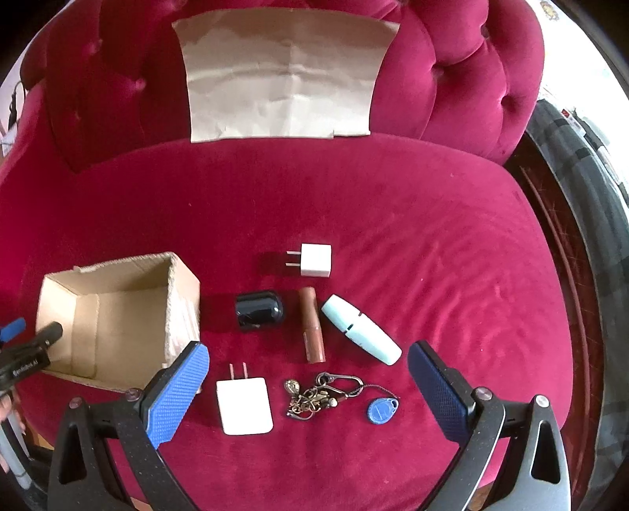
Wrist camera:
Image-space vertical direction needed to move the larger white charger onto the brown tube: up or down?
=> up
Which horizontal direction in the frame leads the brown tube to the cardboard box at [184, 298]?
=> left
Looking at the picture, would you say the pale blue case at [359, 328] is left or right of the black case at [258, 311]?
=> right
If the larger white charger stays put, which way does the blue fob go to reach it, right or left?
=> left
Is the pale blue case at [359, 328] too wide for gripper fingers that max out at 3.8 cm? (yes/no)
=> No
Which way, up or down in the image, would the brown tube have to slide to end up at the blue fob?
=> down
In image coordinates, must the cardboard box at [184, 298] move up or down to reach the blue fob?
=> down
